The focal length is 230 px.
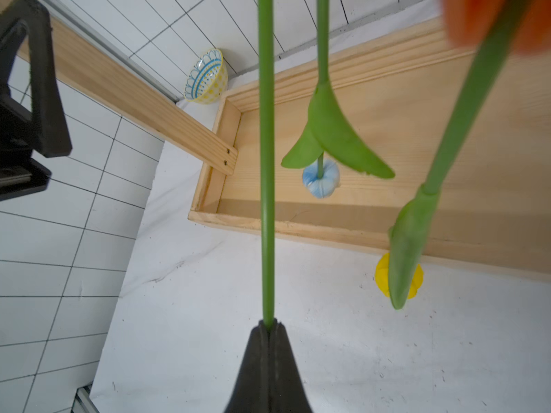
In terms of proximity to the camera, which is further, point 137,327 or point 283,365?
point 137,327

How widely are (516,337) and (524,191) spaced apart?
0.380ft

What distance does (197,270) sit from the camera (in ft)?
1.37

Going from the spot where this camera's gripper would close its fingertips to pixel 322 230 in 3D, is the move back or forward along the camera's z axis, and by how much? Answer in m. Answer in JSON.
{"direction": "forward", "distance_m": 0.160}

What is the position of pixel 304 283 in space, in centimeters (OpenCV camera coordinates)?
(3.7, 9.4, 30.3)

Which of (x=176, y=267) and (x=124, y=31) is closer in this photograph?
(x=176, y=267)

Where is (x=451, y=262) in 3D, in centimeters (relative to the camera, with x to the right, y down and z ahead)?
(14.8, 4.4, 20.0)

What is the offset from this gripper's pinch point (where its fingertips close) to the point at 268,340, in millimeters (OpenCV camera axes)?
(0, -6, -12)

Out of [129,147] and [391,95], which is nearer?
[391,95]

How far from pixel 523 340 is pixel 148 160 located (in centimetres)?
75.3

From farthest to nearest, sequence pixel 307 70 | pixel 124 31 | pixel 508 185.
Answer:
pixel 124 31 → pixel 307 70 → pixel 508 185

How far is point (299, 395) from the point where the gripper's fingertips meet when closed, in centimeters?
3.5

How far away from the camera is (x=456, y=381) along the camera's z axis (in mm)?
206

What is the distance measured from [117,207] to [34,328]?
0.908 feet

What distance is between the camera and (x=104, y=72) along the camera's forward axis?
257 millimetres

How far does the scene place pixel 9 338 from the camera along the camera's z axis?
42.7 cm

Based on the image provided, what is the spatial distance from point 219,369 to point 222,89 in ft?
1.58

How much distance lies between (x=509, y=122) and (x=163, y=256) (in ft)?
1.82

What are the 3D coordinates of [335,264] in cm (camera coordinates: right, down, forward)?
(7.4, 6.8, 28.9)

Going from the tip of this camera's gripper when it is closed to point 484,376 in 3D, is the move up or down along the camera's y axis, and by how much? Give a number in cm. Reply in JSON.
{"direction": "down", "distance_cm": 8.1}

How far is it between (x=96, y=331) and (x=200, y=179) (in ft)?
1.54

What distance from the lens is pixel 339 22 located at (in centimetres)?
40.3

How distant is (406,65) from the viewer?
29.3 centimetres

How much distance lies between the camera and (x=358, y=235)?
23.2 cm

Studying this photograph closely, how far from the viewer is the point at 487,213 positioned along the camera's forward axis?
22.2 centimetres

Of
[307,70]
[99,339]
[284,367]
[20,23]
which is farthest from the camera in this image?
[99,339]

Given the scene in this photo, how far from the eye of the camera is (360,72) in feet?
1.04
